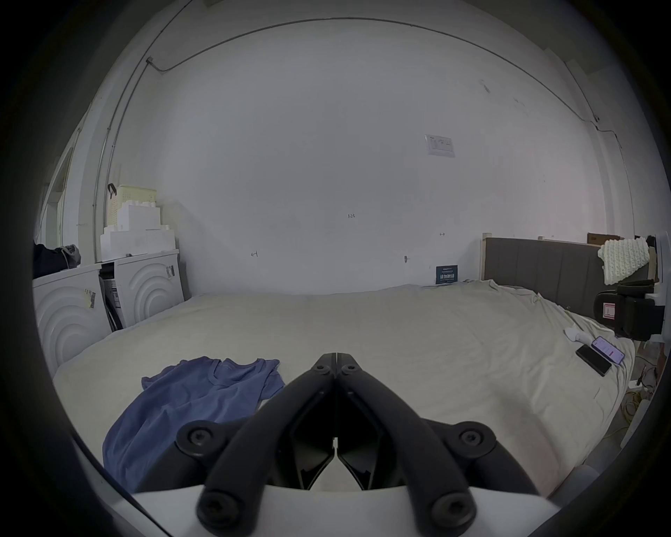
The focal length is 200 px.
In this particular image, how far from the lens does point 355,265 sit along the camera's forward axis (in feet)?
4.043

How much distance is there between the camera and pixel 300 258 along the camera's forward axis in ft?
4.039

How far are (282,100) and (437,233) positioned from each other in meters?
1.451

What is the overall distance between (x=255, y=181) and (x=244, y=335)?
99.0 cm

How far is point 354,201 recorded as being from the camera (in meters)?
1.174

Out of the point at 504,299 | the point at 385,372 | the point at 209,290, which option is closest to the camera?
the point at 385,372

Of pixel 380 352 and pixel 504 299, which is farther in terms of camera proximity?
pixel 504 299

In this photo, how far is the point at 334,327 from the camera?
699 millimetres

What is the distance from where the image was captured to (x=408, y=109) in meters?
1.054

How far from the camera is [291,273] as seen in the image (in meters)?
1.246

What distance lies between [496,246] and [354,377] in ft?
4.475

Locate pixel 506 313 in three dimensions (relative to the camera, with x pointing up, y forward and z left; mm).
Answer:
(-181, 595, -691)

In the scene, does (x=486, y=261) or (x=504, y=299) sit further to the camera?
(x=486, y=261)

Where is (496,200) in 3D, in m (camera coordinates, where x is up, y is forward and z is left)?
(0.530, 1.132, -1.229)

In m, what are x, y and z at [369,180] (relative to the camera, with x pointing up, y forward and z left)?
(0.558, 1.151, -0.209)

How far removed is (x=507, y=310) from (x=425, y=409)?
0.630 m

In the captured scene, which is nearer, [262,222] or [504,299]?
[504,299]

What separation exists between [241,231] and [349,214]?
71.7 cm

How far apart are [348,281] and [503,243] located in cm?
101.7

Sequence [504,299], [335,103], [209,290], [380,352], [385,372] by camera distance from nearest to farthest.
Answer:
[385,372] → [380,352] → [504,299] → [335,103] → [209,290]

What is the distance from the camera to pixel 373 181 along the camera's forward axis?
115.2 cm

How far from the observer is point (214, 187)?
1164 millimetres

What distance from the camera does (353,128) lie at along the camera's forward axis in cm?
109.3
